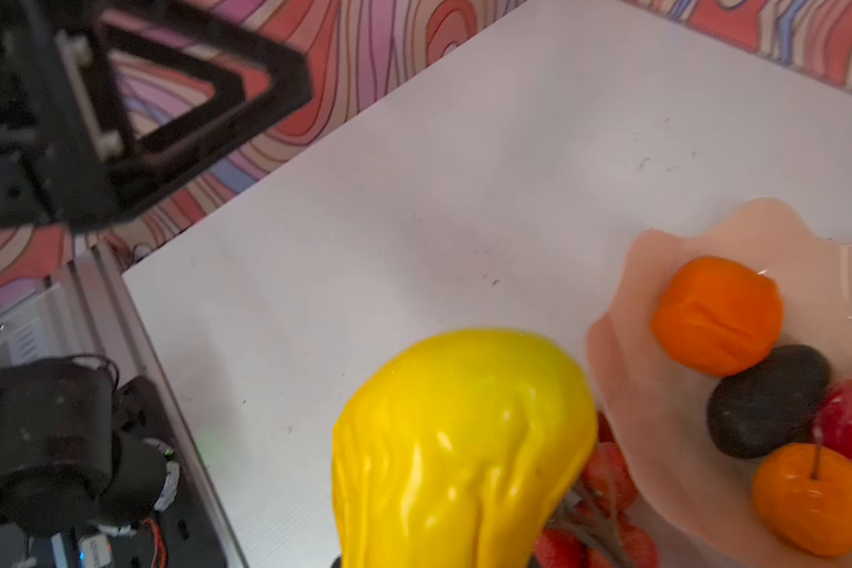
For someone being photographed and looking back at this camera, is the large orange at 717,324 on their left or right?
Left
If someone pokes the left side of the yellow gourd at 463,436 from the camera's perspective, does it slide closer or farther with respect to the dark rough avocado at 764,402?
Closer
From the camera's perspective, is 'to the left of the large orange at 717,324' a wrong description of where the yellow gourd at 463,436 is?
No
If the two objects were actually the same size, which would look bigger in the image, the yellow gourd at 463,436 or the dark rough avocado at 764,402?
The yellow gourd
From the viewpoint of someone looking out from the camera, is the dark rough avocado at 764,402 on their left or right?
Right
